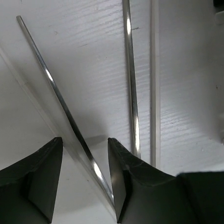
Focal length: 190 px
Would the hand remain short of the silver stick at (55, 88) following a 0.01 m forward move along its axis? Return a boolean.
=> True
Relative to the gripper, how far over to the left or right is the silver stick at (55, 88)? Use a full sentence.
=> The sideways correction needed to align the end effector with the silver stick at (55, 88) is 0.02 m to the left.
